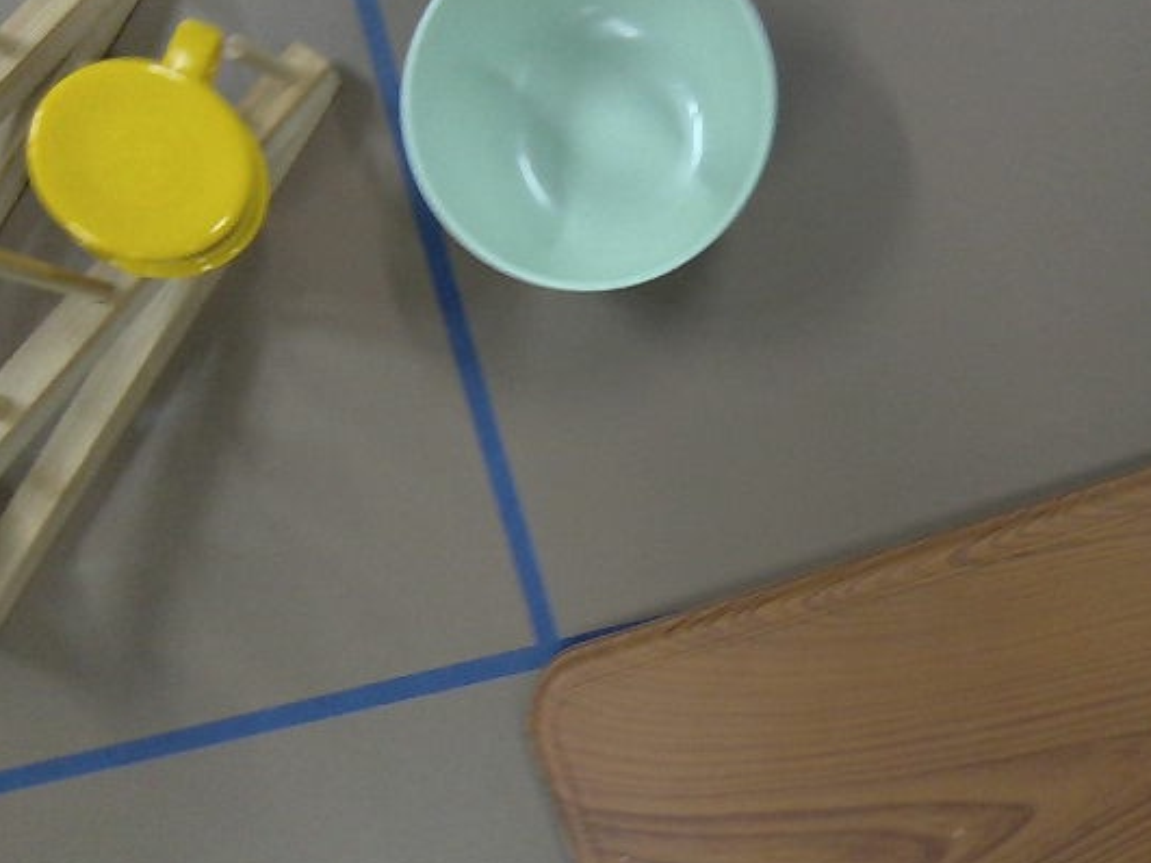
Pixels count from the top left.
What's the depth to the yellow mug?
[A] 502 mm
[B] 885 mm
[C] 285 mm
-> [C]
